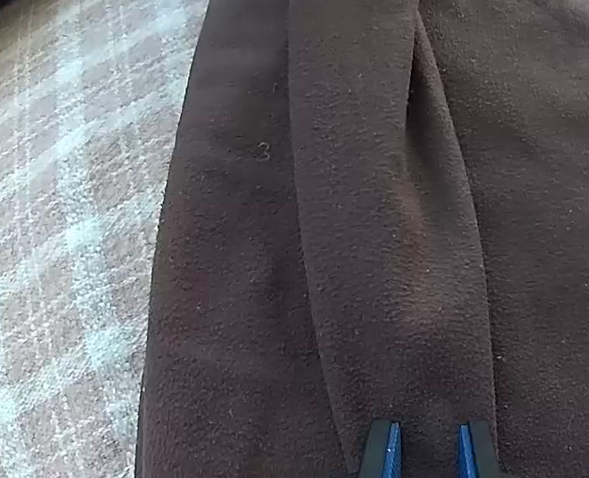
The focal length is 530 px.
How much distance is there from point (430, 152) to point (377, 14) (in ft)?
0.173

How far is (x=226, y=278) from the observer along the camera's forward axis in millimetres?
141

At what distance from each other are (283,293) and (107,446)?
0.100 meters

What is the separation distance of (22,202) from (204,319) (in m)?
0.145

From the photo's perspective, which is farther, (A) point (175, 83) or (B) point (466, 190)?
(A) point (175, 83)

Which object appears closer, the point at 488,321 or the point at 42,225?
the point at 488,321

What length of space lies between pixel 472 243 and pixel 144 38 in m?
0.201

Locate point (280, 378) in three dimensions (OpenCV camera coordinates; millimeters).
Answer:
(-4, 35, 130)

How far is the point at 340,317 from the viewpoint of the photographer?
130 millimetres

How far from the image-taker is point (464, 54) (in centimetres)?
15.7

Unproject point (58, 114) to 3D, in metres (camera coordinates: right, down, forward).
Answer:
(-0.122, -0.063, 0.242)

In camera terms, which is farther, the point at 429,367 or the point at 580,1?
the point at 580,1

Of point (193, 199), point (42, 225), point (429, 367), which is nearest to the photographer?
point (429, 367)

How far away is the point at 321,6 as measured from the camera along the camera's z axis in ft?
0.535

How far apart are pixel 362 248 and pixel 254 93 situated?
0.206 feet

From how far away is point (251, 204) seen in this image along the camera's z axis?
148 millimetres

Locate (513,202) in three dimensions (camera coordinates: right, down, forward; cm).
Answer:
(6.2, -1.1, 14.0)

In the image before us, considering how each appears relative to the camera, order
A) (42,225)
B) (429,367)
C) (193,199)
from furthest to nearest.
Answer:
(42,225), (193,199), (429,367)

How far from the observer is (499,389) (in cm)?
12.4

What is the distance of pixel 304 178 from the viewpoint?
14.4 centimetres

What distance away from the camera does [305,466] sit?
4.84 inches

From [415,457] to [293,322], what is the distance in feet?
0.151

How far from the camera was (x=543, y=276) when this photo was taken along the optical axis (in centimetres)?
13.3
